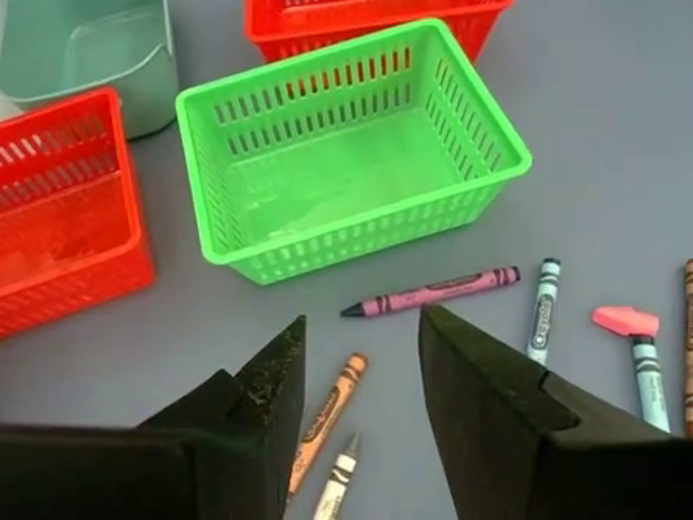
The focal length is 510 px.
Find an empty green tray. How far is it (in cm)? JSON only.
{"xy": [348, 147], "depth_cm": 30.7}
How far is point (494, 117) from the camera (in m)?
0.24
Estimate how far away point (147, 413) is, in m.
0.25
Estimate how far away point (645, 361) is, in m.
0.22
